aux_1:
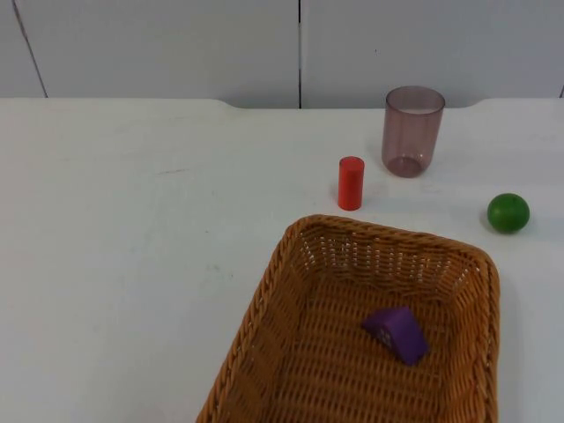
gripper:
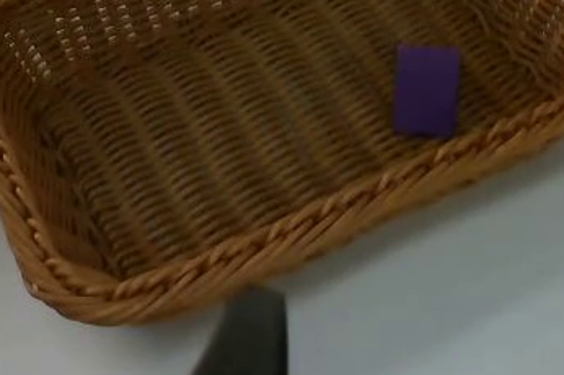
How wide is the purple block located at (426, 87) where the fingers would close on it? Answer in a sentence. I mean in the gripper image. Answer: The purple block located at (426, 87) is approximately 2.9 cm in width.
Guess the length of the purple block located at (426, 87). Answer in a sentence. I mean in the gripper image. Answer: Taking its longest dimension, the purple block located at (426, 87) measures about 4.2 cm.
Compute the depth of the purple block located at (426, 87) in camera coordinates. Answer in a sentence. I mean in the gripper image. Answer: The camera is separated from the purple block located at (426, 87) by 46.9 cm.
